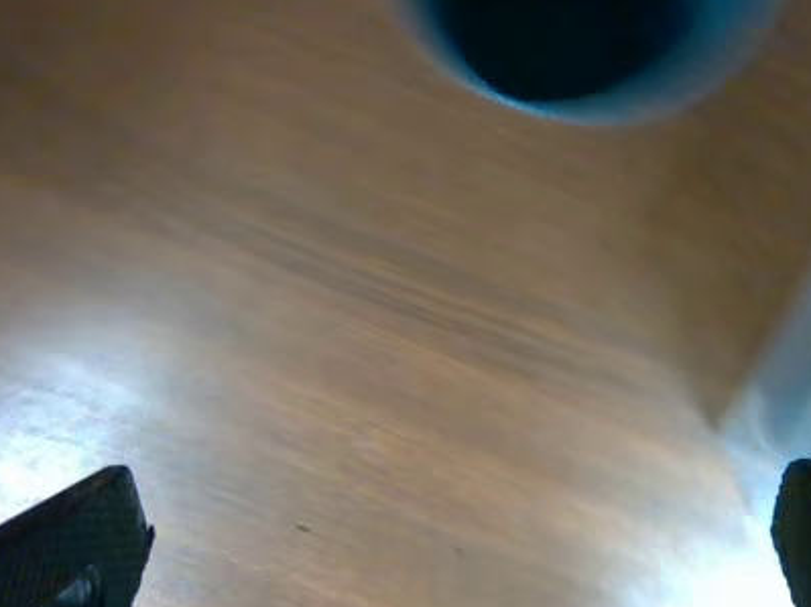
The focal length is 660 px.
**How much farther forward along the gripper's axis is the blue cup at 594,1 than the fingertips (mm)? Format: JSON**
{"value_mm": 265}

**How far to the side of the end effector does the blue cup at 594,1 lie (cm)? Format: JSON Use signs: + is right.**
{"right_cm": 6.1}

